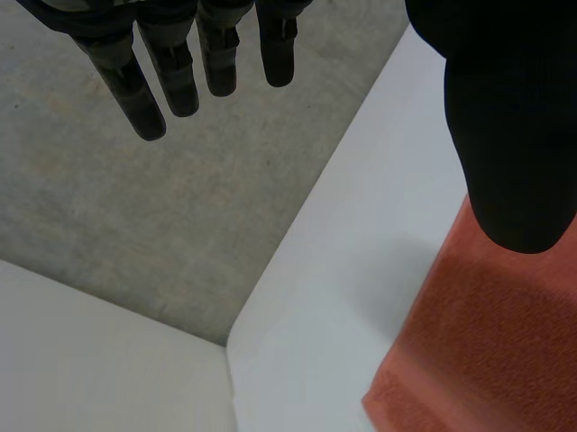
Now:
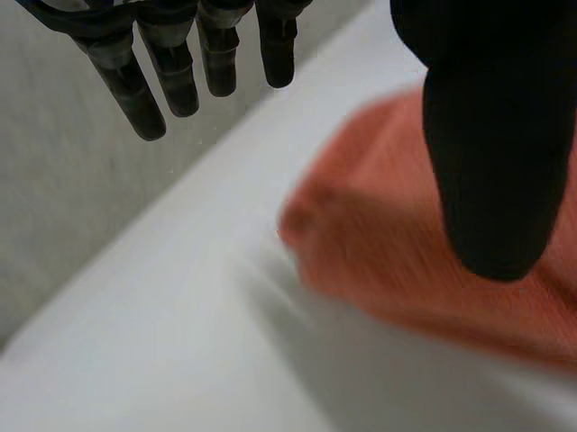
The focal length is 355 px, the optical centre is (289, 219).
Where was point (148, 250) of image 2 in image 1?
[334, 226]
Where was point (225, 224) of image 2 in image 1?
[419, 176]
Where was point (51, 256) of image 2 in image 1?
[241, 257]
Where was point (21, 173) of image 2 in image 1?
[204, 190]
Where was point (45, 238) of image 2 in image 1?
[233, 242]
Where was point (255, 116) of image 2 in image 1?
[386, 78]
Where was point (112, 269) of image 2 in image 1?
[301, 253]
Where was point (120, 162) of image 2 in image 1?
[275, 159]
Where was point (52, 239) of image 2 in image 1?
[238, 242]
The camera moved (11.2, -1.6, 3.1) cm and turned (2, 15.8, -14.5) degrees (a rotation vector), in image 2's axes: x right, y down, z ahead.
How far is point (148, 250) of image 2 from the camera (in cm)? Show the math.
Same point in image 1: (334, 226)
Lens distortion: small
Without the rotation = (334, 226) rotated by (-2, -15.8, 14.5) degrees = (232, 237)
Shift in x = 232 - 148 = 84 px
Pixels from centre = 232 - 289 = -57 px
Depth = (focal length * move right - pixels from centre * move ahead) / shift = (355 * 11.2 - (-57) * 3.1) / 84 = (3976 - (-176.7)) / 84 = 4152.7 / 84 = 49.4 cm
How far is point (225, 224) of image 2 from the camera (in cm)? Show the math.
Same point in image 1: (419, 176)
Lens distortion: small
Without the rotation = (419, 176) rotated by (-2, -15.8, 14.5) degrees = (321, 211)
Shift in x = 321 - 225 = 96 px
Pixels from centre = 321 - 289 = 32 px
Depth = (focal length * move right - pixels from centre * move ahead) / shift = (355 * 11.2 - 32 * 3.1) / 96 = (3976 - 99.2) / 96 = 3876.8 / 96 = 40.4 cm
